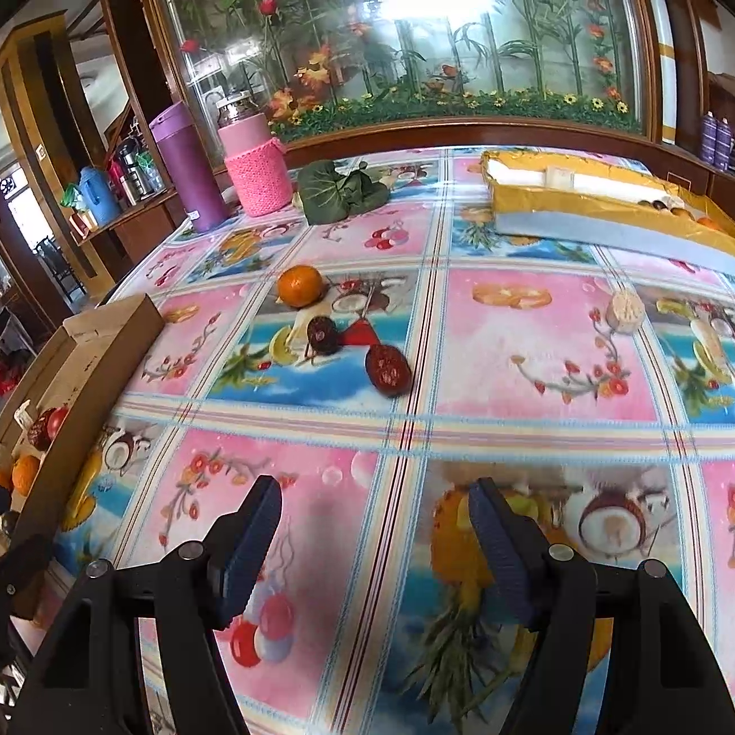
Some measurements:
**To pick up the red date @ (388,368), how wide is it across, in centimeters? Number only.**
2.1

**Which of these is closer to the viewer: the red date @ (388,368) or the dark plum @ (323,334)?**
red date

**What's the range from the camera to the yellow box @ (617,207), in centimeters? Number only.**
19.9

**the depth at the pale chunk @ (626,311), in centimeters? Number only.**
16.1

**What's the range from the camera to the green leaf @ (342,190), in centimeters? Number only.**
34.6

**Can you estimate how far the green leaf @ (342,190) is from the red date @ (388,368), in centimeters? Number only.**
28.0

